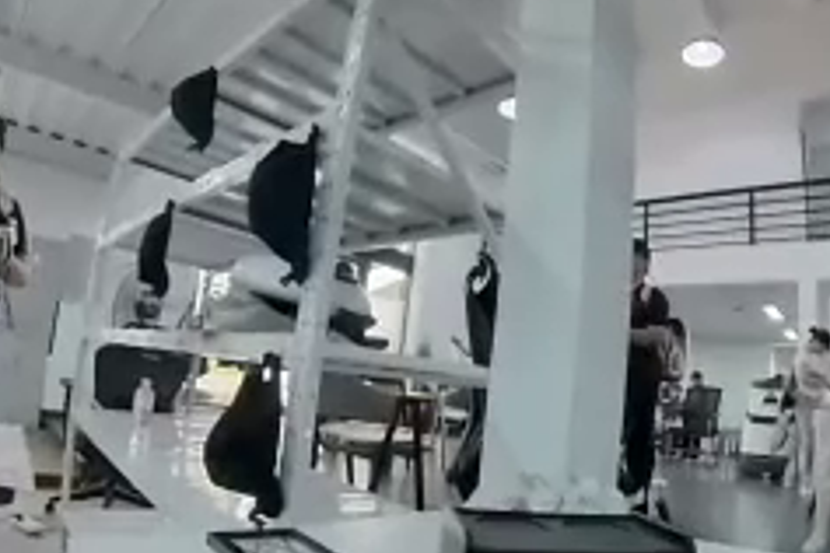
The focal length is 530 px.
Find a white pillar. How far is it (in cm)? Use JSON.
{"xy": [569, 201], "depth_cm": 110.1}
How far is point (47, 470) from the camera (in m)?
3.04
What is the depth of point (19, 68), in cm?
280.7
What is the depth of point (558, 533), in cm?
54.3
